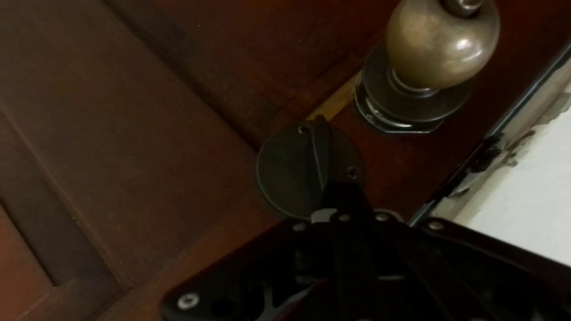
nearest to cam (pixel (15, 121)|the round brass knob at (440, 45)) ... the round brass knob at (440, 45)
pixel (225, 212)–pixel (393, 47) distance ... 124 millimeters
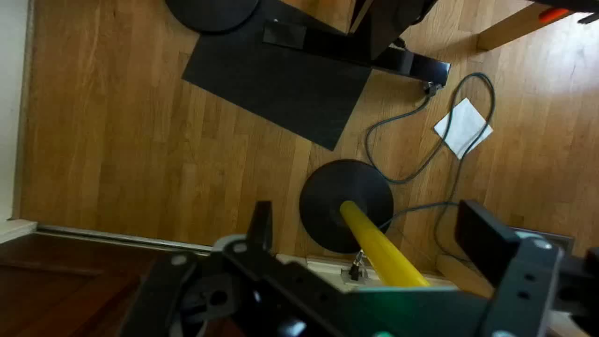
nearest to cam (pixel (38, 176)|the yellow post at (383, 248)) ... the yellow post at (383, 248)
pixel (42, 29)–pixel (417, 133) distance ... 1292 millimeters
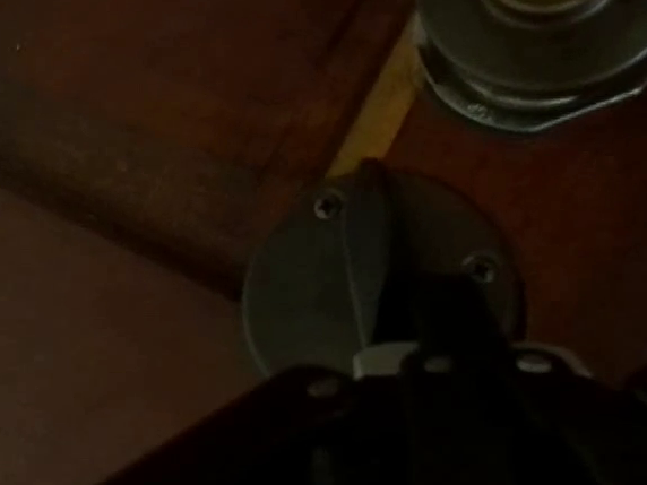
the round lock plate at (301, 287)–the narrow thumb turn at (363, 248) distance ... 17 millimeters
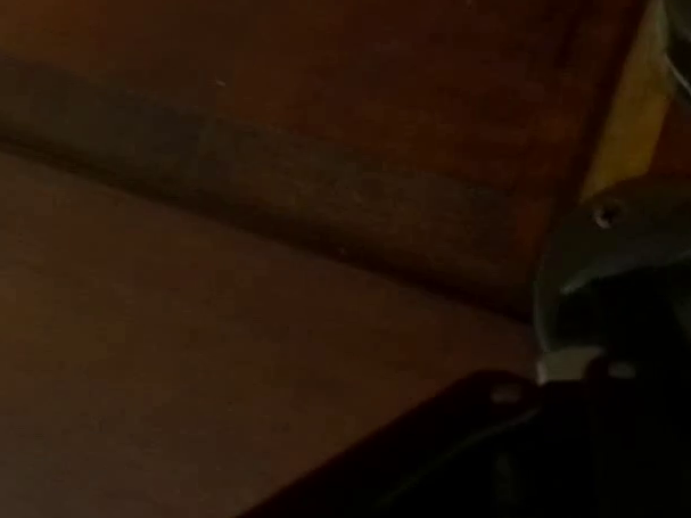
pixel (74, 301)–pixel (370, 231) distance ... 82 millimeters
